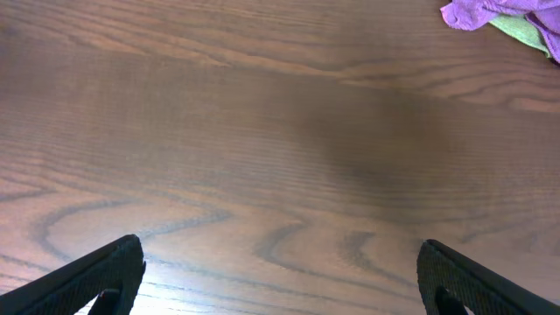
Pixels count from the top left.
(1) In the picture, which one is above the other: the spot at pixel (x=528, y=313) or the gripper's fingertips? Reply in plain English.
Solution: In the picture, the gripper's fingertips are above the spot at pixel (x=528, y=313).
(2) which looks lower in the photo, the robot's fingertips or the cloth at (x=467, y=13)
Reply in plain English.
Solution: The robot's fingertips are lower in the photo.
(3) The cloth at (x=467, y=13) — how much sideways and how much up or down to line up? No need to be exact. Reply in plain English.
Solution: Move the gripper 25 centimeters to the right and 9 centimeters up.
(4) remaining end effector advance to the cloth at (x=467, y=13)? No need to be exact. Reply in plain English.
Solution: Roughly 35 centimeters ahead of the tips.
